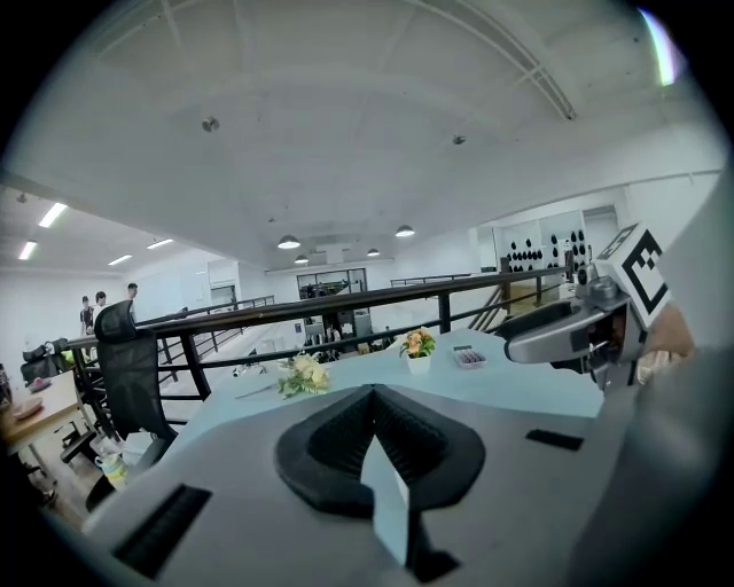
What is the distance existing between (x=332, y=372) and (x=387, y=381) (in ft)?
0.69

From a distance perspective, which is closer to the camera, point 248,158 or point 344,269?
point 248,158

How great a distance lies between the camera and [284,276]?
20.838 ft

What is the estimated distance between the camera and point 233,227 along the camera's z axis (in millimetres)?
3138

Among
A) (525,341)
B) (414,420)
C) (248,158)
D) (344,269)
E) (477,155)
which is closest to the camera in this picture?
(414,420)

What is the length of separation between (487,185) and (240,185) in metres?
4.98

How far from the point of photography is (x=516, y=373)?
408 millimetres

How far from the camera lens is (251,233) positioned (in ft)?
13.10

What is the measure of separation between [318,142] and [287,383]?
3.34 metres

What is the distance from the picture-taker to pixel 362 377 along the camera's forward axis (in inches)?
21.10

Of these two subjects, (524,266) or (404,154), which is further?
(524,266)

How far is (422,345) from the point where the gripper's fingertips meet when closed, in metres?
0.43

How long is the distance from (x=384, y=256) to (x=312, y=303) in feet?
21.19

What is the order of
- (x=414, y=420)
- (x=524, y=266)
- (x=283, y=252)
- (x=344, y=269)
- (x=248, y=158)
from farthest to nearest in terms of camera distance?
(x=344, y=269) > (x=283, y=252) > (x=524, y=266) > (x=248, y=158) > (x=414, y=420)

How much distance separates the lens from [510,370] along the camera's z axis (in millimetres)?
427

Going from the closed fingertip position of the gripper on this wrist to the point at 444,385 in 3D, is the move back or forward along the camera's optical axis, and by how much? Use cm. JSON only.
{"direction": "forward", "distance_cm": 32.4}

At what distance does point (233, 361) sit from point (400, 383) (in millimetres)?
764

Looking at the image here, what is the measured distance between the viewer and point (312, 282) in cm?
665.3

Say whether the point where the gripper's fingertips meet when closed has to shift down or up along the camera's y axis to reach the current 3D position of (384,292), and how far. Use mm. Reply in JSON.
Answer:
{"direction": "up", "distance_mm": 73}

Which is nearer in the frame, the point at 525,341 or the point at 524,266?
the point at 525,341

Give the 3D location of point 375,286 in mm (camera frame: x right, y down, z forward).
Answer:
(208, -438, 6926)

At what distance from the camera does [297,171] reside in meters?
2.74

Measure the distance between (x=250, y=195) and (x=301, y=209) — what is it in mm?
1338

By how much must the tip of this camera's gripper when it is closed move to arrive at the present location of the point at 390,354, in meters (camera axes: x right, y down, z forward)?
(0.075, 0.185, 0.580)

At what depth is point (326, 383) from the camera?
1.647 ft

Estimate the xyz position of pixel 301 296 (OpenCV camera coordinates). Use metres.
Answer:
(-2.710, -0.022, 6.497)

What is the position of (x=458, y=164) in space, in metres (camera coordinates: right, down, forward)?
(1.868, -2.830, 2.928)
